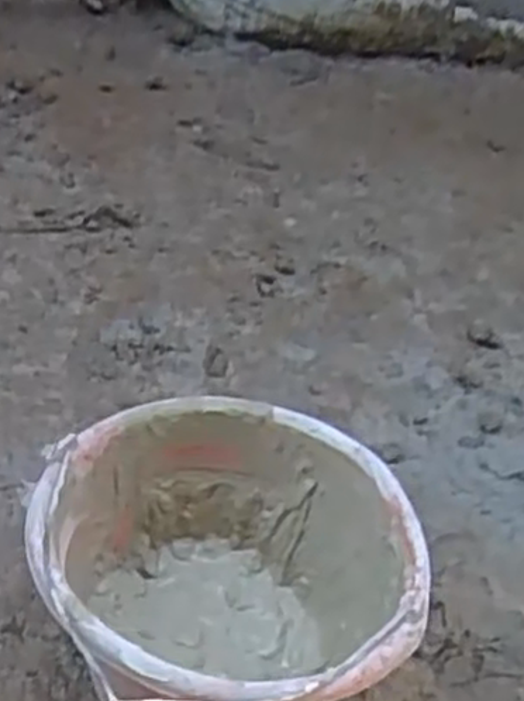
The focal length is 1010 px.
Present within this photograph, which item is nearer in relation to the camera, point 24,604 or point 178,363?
point 24,604

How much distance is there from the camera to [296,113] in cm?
122.9

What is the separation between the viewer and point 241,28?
1291 millimetres

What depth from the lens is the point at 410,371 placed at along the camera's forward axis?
97.3cm

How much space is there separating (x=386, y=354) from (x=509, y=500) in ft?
0.596

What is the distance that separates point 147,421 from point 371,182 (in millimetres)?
556

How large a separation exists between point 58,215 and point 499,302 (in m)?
0.455

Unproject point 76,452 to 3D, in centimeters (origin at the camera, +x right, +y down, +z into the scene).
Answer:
(-12.1, 6.6, 64.7)

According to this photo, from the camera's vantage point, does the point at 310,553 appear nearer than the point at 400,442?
Yes

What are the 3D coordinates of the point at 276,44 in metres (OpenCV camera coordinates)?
(0.013, -0.372, 1.304)

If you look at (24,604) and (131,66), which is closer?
(24,604)

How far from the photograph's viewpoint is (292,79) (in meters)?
1.289

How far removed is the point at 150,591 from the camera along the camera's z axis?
716 millimetres

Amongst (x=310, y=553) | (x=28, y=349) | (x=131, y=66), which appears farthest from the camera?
(x=131, y=66)

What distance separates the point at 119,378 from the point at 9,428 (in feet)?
0.377

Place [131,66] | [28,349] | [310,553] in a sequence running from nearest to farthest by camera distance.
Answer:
[310,553] → [28,349] → [131,66]

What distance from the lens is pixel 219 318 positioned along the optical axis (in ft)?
3.243

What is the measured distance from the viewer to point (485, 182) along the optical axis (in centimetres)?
117.5

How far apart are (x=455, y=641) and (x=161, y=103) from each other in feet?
2.398

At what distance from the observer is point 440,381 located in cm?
97.2

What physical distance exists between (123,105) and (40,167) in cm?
15.9

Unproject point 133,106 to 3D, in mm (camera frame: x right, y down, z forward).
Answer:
(-154, -282, 1205)

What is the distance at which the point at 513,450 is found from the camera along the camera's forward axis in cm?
93.5
